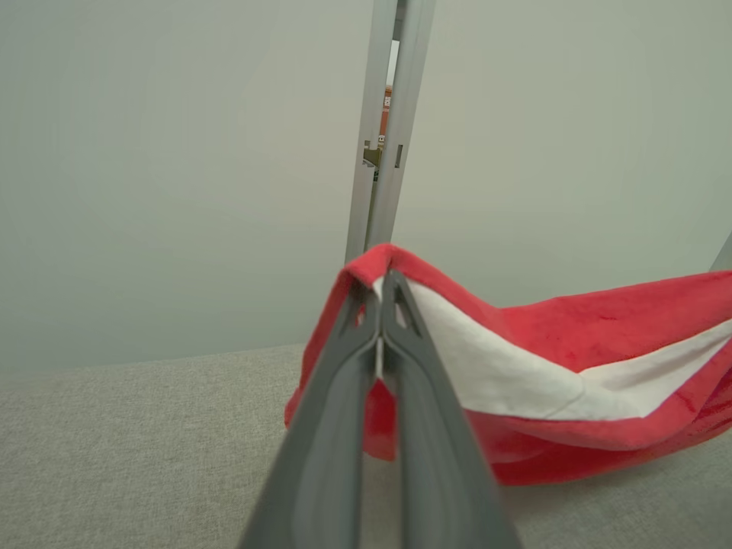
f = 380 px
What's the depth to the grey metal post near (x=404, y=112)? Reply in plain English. The range from the camera to the grey metal post near (x=404, y=112) is 53.0 centimetres.
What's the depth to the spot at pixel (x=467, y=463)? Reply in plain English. The range from the camera to the spot at pixel (x=467, y=463) is 5.8 centimetres.
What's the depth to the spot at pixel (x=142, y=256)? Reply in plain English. The range from the camera to the spot at pixel (x=142, y=256) is 51.7 centimetres.
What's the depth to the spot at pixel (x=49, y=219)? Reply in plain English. The range from the camera to the spot at pixel (x=49, y=219) is 46.1 centimetres.
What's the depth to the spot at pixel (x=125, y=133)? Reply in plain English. The range from the camera to the spot at pixel (x=125, y=133) is 44.0 centimetres.
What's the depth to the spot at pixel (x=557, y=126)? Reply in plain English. The range from the camera to the spot at pixel (x=557, y=126) is 61.6 centimetres.
